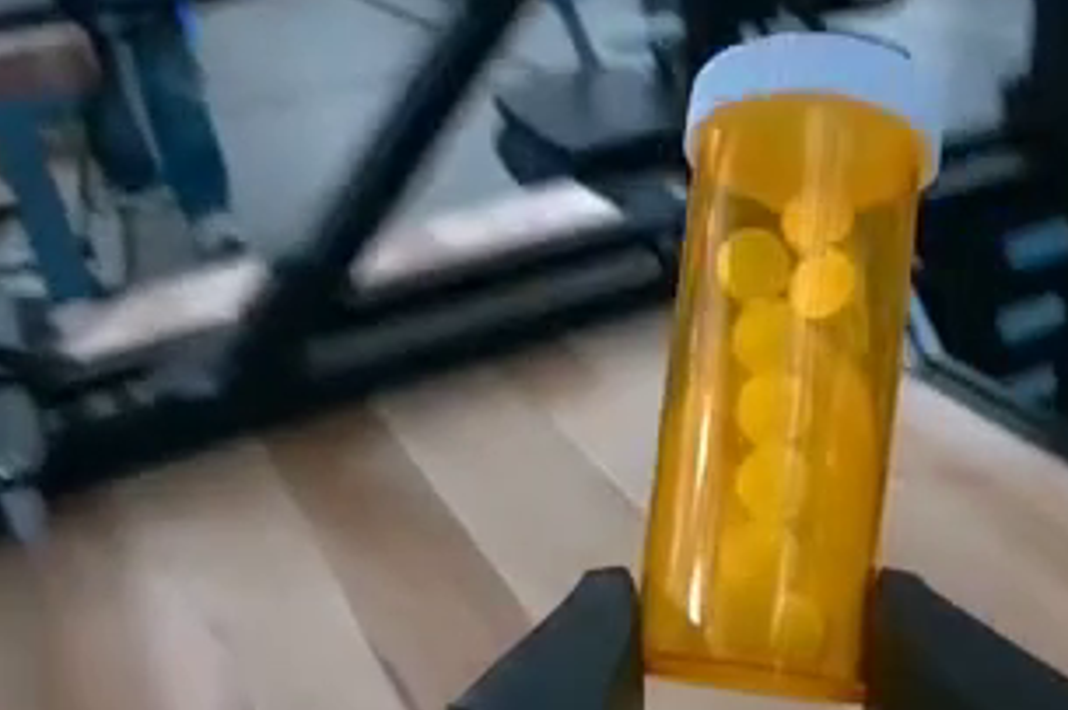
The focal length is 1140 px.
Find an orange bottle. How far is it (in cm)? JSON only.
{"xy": [768, 368], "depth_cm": 10.1}
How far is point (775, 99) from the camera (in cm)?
10.6
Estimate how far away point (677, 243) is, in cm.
51.6
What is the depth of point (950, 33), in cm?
384.7
